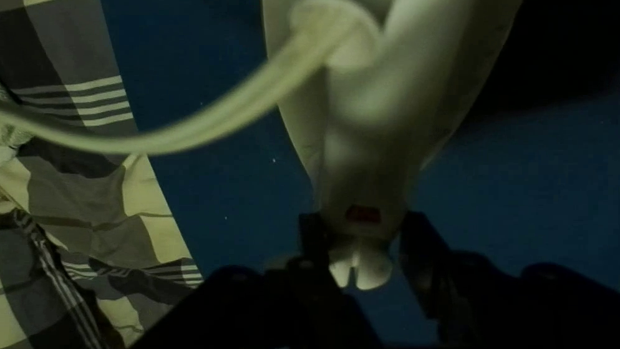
- Work out how far the point at (x=23, y=236) is from the point at (x=166, y=49).
(A) 9 centimeters
(B) 36 centimeters
(C) 18 centimeters
- B
- Does the point at (x=382, y=243) sit beyond the 9 centimeters mark from the camera?
(A) No
(B) Yes
- B
- How much more depth does the point at (x=11, y=346) have than the point at (x=569, y=179)?
(A) 37 centimeters
(B) 26 centimeters
(C) 54 centimeters
(D) 77 centimeters
- B
- the depth at the point at (x=501, y=119)?
(A) 37 centimeters
(B) 54 centimeters
(C) 18 centimeters
(D) 26 centimeters
- D
- Which of the point at (x=23, y=236) or the point at (x=166, y=49) is the shorter distance from the camera?
(A) the point at (x=23, y=236)
(B) the point at (x=166, y=49)
- B
- Please report the distance between the lens and the point at (x=555, y=160).
(A) 49 centimeters
(B) 92 centimeters
(C) 27 centimeters
(D) 14 centimeters
- C
- Judging from the image, how far is the point at (x=555, y=160) from the point at (x=11, y=346)?
(A) 61 centimeters
(B) 31 centimeters
- A
- Say how far the point at (x=569, y=179) is from the point at (x=501, y=119).
(A) 6 centimeters
(B) 3 centimeters
- A
